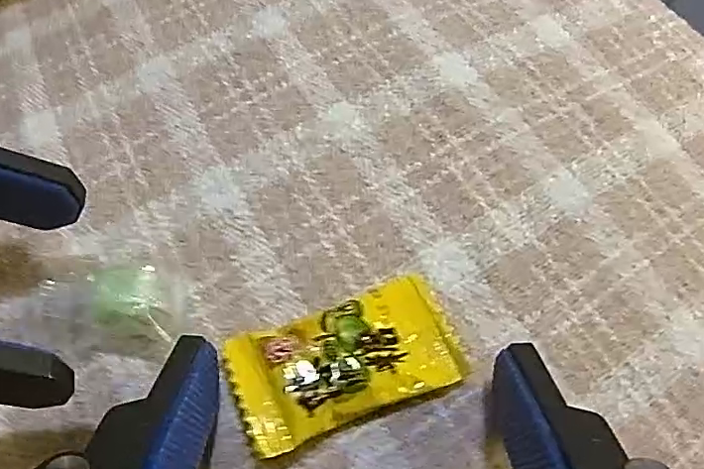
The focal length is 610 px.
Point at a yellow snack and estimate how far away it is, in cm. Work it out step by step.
Pixel: (314, 375)
Edge pixels: (236, 404), (445, 320)
Apparent size = √((445 − 236)² + (404 − 320)²) = 225 px
Actual size ≈ 4.8 cm
Depth = focal length × actual size ÷ apparent size = 610 × 4.8 ÷ 225 = 13.0 cm
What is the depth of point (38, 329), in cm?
13.2
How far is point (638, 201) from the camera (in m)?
0.150
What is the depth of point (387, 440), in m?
0.120
